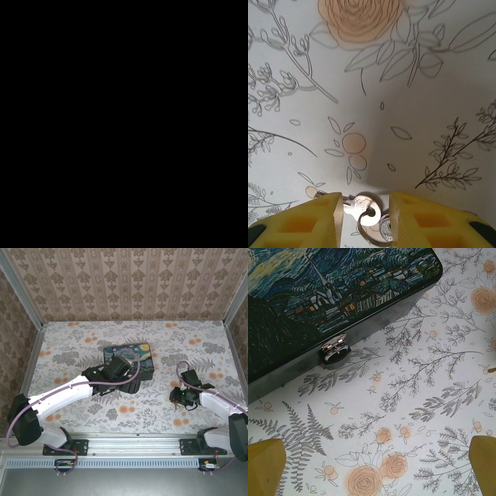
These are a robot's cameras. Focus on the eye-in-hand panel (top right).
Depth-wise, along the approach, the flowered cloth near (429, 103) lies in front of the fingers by 1.0 centimetres.
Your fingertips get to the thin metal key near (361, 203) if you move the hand 0.2 centimetres left, 1.1 centimetres down and 0.9 centimetres forward.
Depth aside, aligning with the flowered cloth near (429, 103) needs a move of 2.6 centimetres right and 4.4 centimetres up.
